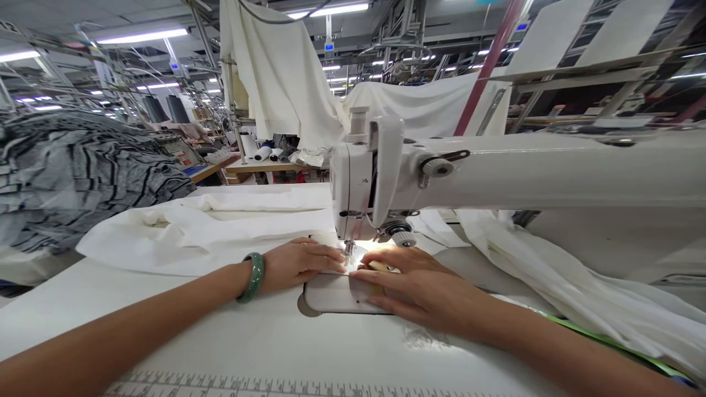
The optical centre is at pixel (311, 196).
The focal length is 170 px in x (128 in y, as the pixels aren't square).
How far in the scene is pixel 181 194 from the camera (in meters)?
0.577

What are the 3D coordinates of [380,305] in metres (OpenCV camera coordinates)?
(0.076, 0.159, 0.189)

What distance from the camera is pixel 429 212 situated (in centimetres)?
35.3

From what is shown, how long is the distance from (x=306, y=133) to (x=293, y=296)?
0.852 metres

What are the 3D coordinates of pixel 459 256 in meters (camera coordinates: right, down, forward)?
(0.217, 0.118, 0.252)

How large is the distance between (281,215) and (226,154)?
35.58 inches

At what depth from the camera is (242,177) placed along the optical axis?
8.702 feet

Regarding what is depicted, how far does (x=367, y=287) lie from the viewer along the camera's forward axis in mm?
216

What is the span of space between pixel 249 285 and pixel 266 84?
84.3cm

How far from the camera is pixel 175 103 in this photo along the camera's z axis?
37.22 inches

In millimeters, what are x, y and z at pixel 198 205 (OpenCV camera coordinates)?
(-271, 29, 415)

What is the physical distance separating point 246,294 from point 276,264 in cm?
5.0

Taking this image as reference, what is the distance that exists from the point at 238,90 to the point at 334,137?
0.501 meters

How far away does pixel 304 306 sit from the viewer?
8.05 inches

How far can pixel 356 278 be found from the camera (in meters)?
0.224

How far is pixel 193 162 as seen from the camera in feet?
3.058

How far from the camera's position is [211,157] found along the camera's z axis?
0.938 metres

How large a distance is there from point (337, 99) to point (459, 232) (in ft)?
2.602
